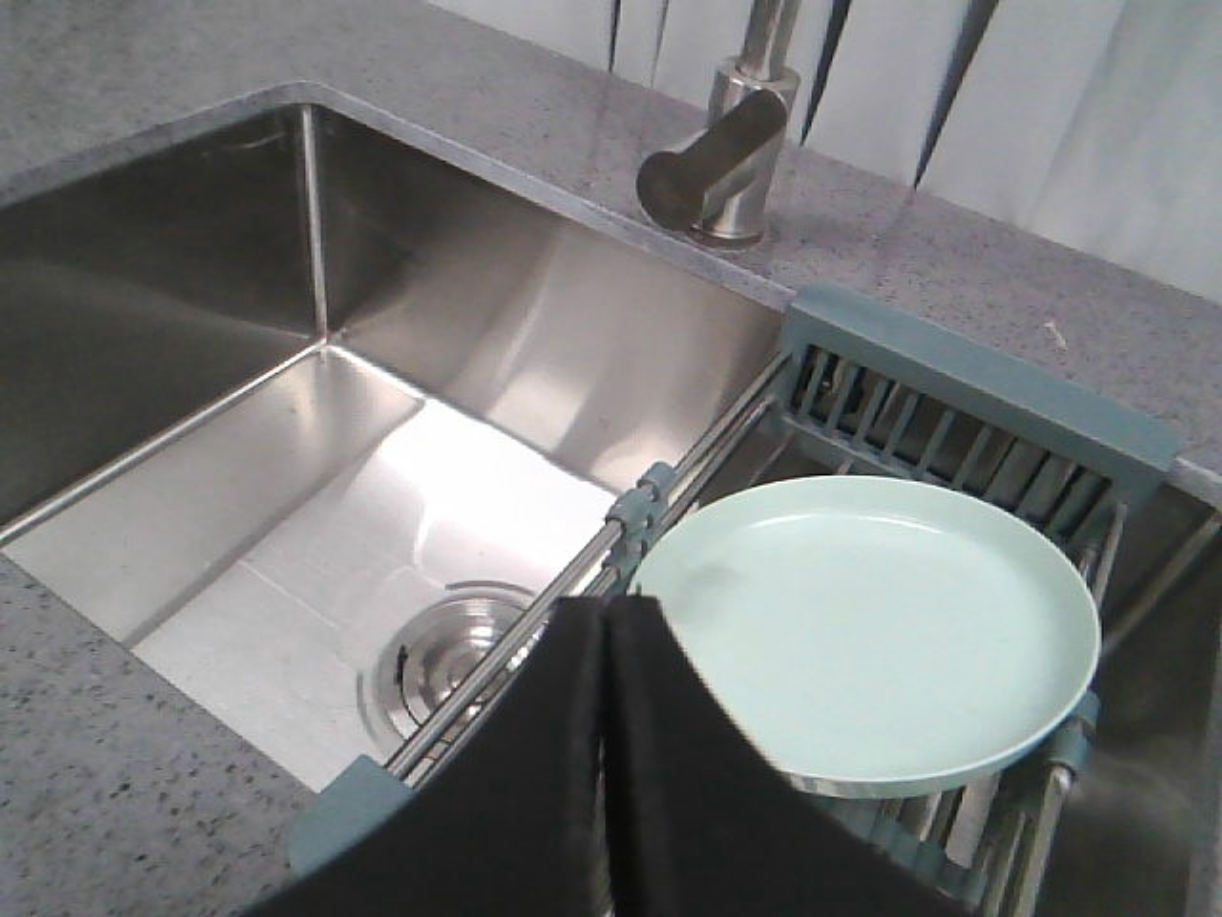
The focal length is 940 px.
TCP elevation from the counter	16.5 centimeters
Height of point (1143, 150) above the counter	6.4 centimeters
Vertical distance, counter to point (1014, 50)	9.7 centimeters
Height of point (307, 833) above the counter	0.0 centimeters
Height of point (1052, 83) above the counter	8.6 centimeters
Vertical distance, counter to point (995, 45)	9.7 centimeters
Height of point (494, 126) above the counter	0.0 centimeters
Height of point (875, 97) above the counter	4.6 centimeters
